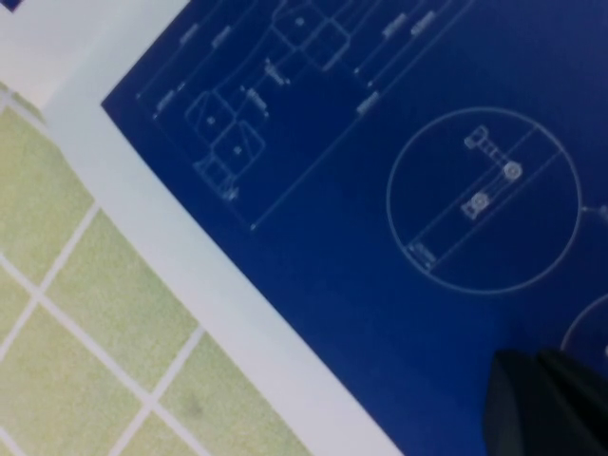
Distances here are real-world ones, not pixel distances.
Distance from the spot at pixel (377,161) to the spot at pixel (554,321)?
51 mm
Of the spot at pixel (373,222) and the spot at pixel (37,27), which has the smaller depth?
The spot at pixel (373,222)
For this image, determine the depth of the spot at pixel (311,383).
137 mm
